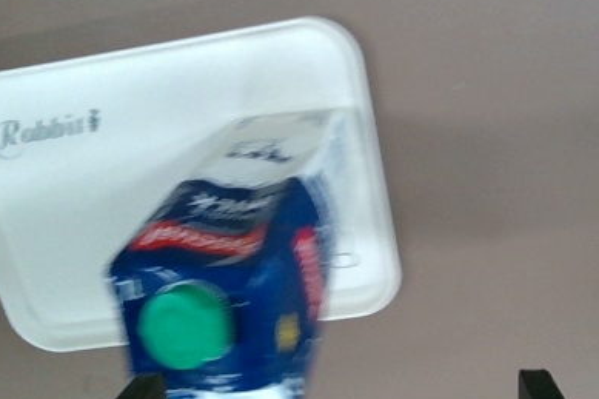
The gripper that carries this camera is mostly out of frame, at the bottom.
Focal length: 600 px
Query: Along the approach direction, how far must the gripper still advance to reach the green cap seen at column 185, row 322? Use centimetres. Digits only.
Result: 5.0
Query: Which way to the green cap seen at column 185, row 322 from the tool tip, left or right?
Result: left
